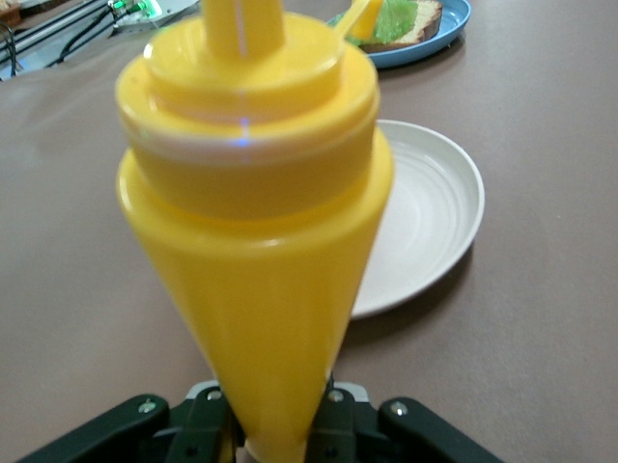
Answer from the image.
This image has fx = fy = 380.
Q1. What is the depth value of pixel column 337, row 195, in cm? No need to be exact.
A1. I'd estimate 6 cm.

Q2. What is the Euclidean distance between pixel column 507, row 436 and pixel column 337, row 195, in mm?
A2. Best guess: 164 mm.

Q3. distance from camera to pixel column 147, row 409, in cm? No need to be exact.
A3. That's 11 cm.

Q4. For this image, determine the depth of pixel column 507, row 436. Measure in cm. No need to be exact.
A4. About 16 cm from the camera.

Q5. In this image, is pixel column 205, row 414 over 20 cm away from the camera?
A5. No

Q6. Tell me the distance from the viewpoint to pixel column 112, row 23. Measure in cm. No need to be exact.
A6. It's about 89 cm away.

